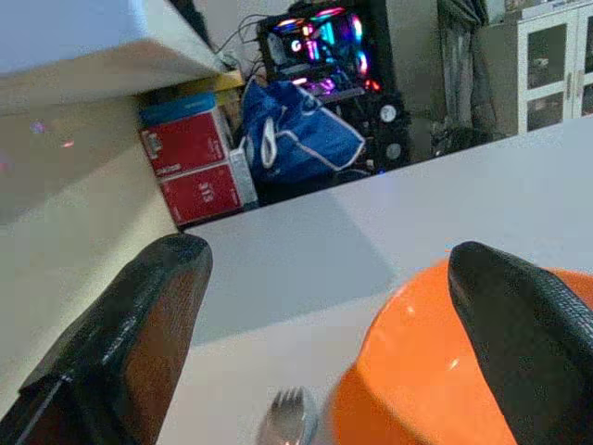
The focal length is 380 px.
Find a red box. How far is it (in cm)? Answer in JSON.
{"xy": [192, 143], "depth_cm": 78.2}
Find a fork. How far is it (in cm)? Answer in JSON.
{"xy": [291, 417], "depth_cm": 28.3}
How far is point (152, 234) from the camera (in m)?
0.675
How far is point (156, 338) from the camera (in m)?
0.068
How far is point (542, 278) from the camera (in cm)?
7.4
